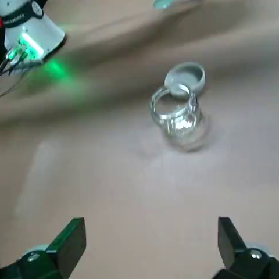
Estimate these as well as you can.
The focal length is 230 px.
the bottle near (177, 119) camera distance (millimetres) = 384
lateral move to align with the bottle near (177, 119) (millimetres) = 27 to the right
